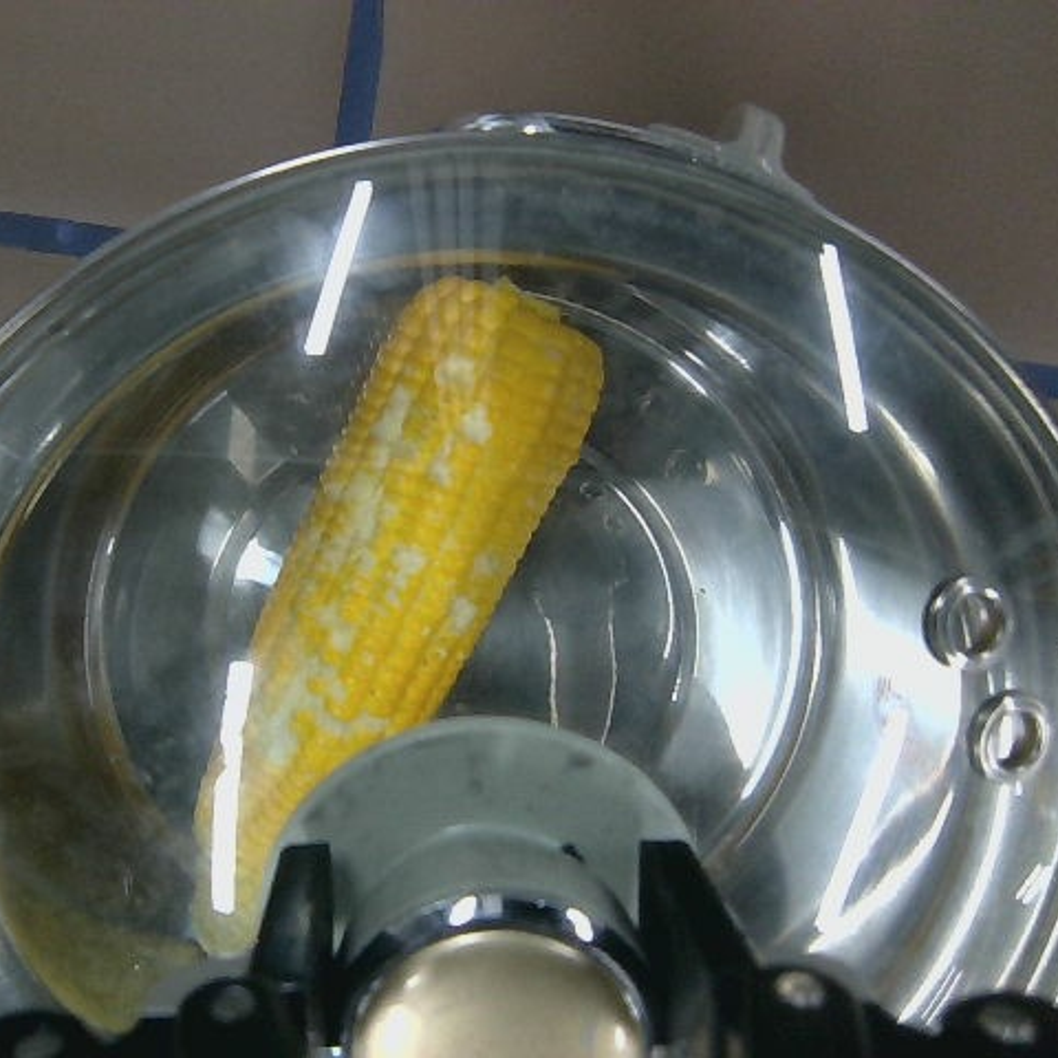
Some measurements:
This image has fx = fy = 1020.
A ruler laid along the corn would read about 17.2 cm.
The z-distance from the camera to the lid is 25.8 cm.
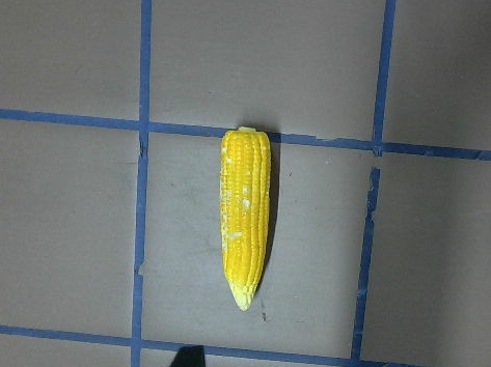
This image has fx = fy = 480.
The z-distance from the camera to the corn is 46.2 cm.
